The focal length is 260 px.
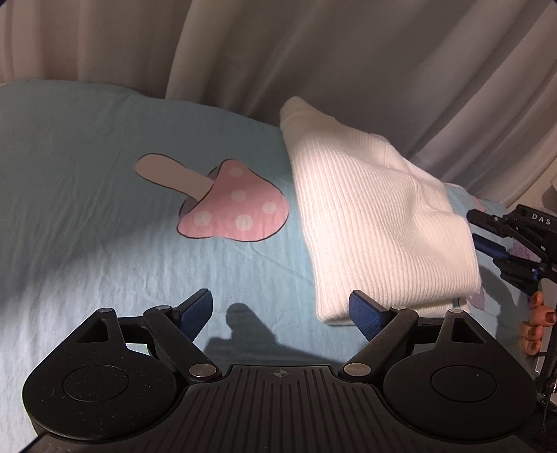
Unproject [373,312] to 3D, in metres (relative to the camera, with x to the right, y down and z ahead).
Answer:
(0.042, 0.038, 0.105)

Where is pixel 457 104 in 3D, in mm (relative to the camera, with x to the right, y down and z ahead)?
(362, -248, 389)

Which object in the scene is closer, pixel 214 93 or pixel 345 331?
pixel 345 331

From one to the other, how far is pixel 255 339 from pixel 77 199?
0.623ft

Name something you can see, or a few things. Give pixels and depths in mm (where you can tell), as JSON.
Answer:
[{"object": "folded white knit garment", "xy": [380, 223]}, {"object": "bed sheet", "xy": [86, 209], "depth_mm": 175}]

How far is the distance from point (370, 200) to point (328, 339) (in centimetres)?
12.1

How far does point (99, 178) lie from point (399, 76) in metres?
0.461

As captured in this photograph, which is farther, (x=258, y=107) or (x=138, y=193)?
(x=258, y=107)

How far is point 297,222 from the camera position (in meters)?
0.249

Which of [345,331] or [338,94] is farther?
[338,94]

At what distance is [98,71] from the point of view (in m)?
0.279

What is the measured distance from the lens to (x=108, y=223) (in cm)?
17.7

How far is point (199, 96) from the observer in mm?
365

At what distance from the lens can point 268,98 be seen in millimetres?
398

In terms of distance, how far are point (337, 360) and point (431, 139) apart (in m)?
0.506

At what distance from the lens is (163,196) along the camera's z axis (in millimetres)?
211

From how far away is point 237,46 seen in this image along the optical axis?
31.5 cm

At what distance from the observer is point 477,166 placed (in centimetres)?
51.2
